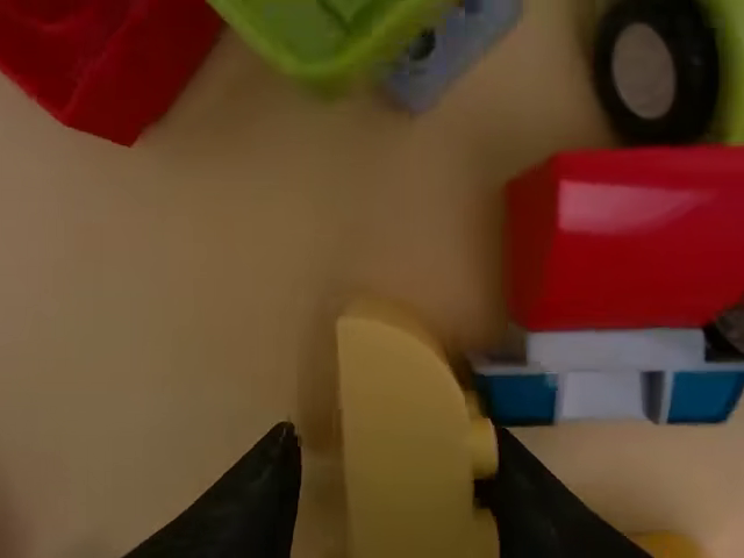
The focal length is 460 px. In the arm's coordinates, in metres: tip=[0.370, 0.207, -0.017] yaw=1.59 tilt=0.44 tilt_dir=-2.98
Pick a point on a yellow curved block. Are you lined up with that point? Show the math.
Yellow curved block: pixel (407, 446)
Spot straight below the gripper: (384, 448)
Offset right in the picture ≈ 0.005 m
Offset up in the picture ≈ 0.008 m
Picture right, in the arm's axes = (cos(yaw), sin(yaw)) = (cos(1.59), sin(1.59)) = (-0.019, 1.000)
Picture up, in the arm's axes = (-sin(yaw), cos(yaw)) = (-1.000, -0.019)
Move = offset right × picture right + offset up × picture up = 0.005 × (-0.019, 1.000) + 0.008 × (-1.000, -0.019) = (-0.008, 0.005) m
Target = tip + move = (0.370, 0.207) + (-0.008, 0.005) = (0.362, 0.212) m
Distance to move = √((-0.008)² + 0.005²) = 0.009 m
Lined up (within 0.02 m)? 0.009 < 0.02, so yes
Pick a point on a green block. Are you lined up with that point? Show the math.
Green block: pixel (338, 28)
Spot straight below the gripper: (384, 448)
Offset right in the picture ≈ -0.006 m
Offset up in the picture ≈ 0.079 m
Picture right, in the arm's axes = (cos(yaw), sin(yaw)) = (cos(1.59), sin(1.59)) = (-0.019, 1.000)
Picture up, in the arm's axes = (-sin(yaw), cos(yaw)) = (-1.000, -0.019)
Move = offset right × picture right + offset up × picture up = -0.006 × (-0.019, 1.000) + 0.079 × (-1.000, -0.019) = (-0.079, -0.008) m
Target = tip + move = (0.370, 0.207) + (-0.079, -0.008) = (0.291, 0.199) m
Distance to move = √((-0.079)² + (-0.008)²) = 0.079 m
Lined up (within 0.02 m)? 0.079 ≥ 0.02, so no
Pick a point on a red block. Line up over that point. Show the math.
Red block: pixel (634, 238)
Spot straight below the gripper: (384, 448)
Offset right in the picture ≈ 0.039 m
Offset up in the picture ≈ 0.042 m
Picture right, in the arm's axes = (cos(yaw), sin(yaw)) = (cos(1.59), sin(1.59)) = (-0.019, 1.000)
Picture up, in the arm's axes = (-sin(yaw), cos(yaw)) = (-1.000, -0.019)
Move = offset right × picture right + offset up × picture up = 0.039 × (-0.019, 1.000) + 0.042 × (-1.000, -0.019) = (-0.043, 0.038) m
Target = tip + move = (0.370, 0.207) + (-0.043, 0.038) = (0.327, 0.245) m
Distance to move = √((-0.043)² + 0.038²) = 0.057 m
Already lined up (within 0.02 m)? 0.057 ≥ 0.02, so no
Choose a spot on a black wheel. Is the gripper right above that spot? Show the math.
Black wheel: pixel (645, 70)
Spot straight below the gripper: (384, 448)
Offset right in the picture ≈ 0.047 m
Offset up in the picture ≈ 0.073 m
Picture right, in the arm's axes = (cos(yaw), sin(yaw)) = (cos(1.59), sin(1.59)) = (-0.019, 1.000)
Picture up, in the arm's axes = (-sin(yaw), cos(yaw)) = (-1.000, -0.019)
Move = offset right × picture right + offset up × picture up = 0.047 × (-0.019, 1.000) + 0.073 × (-1.000, -0.019) = (-0.074, 0.046) m
Target = tip + move = (0.370, 0.207) + (-0.074, 0.046) = (0.296, 0.253) m
Distance to move = √((-0.074)² + 0.046²) = 0.087 m
Lined up (within 0.02 m)? 0.087 ≥ 0.02, so no
